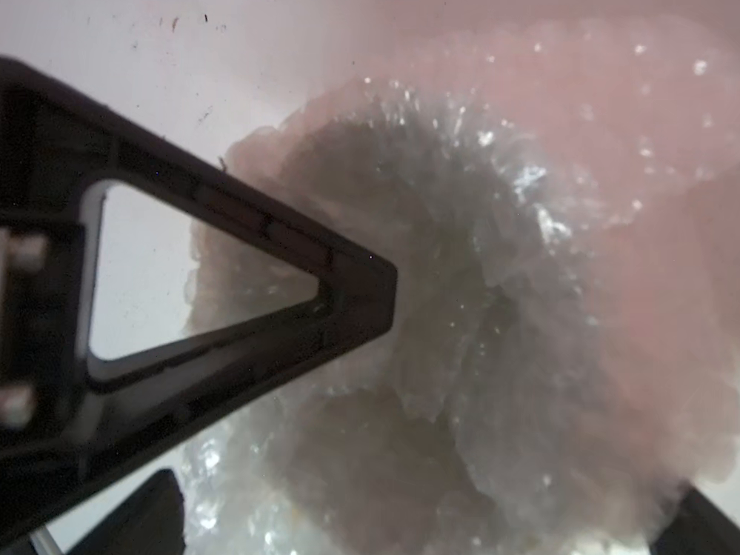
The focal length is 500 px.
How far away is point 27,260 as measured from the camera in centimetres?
7.7

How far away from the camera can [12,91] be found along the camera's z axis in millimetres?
74

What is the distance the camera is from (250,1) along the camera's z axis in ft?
0.823

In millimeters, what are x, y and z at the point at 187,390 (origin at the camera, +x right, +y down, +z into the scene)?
(-32, 18, 97)

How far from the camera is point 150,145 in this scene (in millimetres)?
87

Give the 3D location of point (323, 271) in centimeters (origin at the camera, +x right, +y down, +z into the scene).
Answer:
(-1.0, -0.2, 11.5)

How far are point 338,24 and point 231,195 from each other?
15.8 cm

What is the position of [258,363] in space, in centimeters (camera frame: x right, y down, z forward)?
(-2.2, 1.5, 10.5)

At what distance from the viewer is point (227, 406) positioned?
10.3cm

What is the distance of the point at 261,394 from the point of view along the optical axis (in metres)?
0.106

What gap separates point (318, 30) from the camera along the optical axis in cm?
22.8

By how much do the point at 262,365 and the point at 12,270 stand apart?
4.4cm

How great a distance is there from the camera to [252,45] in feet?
0.821

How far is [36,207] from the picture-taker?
0.077m

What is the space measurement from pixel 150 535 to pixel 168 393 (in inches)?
0.81

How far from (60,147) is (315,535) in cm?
8.5
